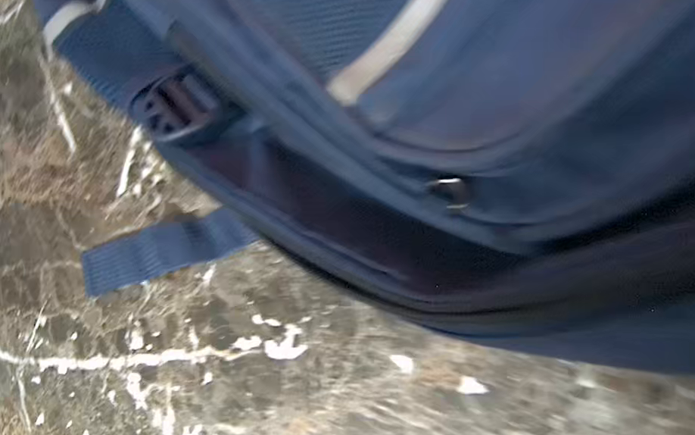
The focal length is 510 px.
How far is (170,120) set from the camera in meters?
0.209

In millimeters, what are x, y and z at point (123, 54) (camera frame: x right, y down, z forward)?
(-105, -70, 242)

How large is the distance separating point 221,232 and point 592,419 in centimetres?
17.7

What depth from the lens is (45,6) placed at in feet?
0.877

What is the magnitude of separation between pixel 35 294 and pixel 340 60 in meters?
0.275

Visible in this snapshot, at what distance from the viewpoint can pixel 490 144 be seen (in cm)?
13.8

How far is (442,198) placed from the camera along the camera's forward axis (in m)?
0.153

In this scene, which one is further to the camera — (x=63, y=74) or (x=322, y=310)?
(x=63, y=74)

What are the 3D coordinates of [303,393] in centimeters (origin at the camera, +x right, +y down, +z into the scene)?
(-1.9, 7.3, 21.8)

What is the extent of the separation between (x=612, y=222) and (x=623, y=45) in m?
0.040

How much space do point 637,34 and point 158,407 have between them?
0.831 ft

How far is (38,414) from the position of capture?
30.8cm

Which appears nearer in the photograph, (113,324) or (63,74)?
(113,324)

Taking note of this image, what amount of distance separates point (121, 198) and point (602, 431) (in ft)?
0.861

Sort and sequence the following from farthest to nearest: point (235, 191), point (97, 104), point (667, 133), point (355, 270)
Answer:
point (97, 104)
point (235, 191)
point (355, 270)
point (667, 133)

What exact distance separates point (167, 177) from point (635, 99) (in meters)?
0.228

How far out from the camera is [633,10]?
122 mm

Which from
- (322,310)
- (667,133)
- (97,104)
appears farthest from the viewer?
(97,104)

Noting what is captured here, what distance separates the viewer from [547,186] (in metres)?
0.135

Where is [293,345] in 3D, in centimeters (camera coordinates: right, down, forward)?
(-2.4, 5.4, 22.4)

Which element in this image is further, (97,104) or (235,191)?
(97,104)

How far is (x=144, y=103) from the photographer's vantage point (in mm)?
218

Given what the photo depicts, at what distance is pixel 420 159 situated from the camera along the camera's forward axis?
14.7 centimetres
